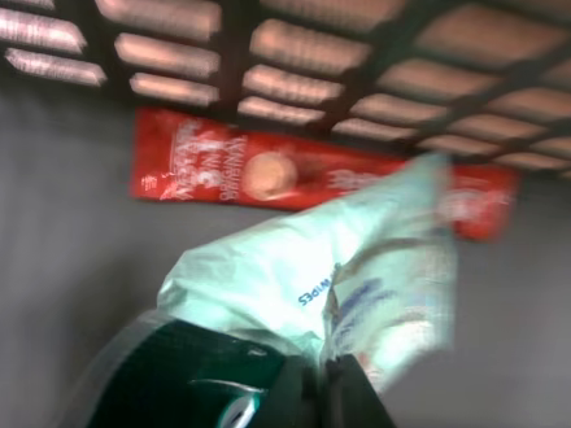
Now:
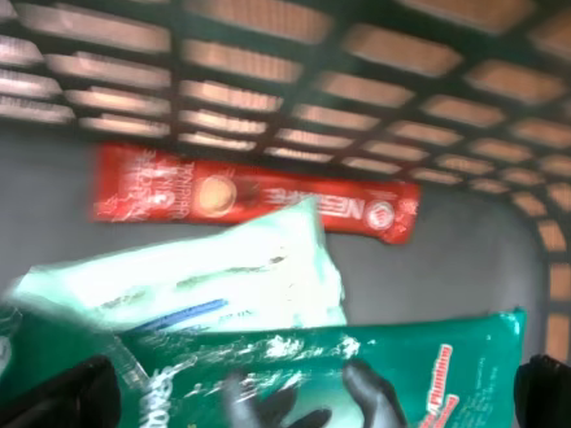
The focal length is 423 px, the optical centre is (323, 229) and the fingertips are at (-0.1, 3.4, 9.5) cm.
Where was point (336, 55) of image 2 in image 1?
out of view
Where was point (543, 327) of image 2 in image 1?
out of view
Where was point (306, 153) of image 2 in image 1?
[383, 128]
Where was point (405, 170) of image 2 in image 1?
[500, 153]
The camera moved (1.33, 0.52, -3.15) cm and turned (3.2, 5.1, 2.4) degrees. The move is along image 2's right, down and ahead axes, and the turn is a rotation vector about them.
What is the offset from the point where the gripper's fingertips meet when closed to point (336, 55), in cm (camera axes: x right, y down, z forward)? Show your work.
In image 1: out of view, so can't triangulate
Estimated depth ≈ 10.6 cm
Right of the camera = (x − centre x) × depth ÷ focal length = (336 − 323) × 10.6 ÷ 423 = 0.3 cm
Down from the camera = (y − centre y) × depth ÷ focal length = (55 − 229) × 10.6 ÷ 423 = -4.4 cm
Offset = (right, down, depth) − fingertips = (0.3, -4.4, 10.6) − (-0.1, 3.4, 9.5) = (0.4, -7.8, 1.1) cm
Is that point where the fingertips would close? no
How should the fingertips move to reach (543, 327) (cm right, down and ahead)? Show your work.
In image 1: out of view, so can't triangulate
Estimated depth ≈ 24.3 cm
Right of the camera = (x − centre x) × depth ÷ focal length = (543 − 323) × 24.3 ÷ 423 = 12.6 cm
Down from the camera = (y − centre y) × depth ÷ focal length = (327 − 229) × 24.3 ÷ 423 = 5.6 cm
Offset = (right, down, depth) − fingertips = (12.6, 5.6, 24.3) − (-0.1, 3.4, 9.5) = (12.7, 2.2, 14.8) cm
Is that point where the fingertips would close? no
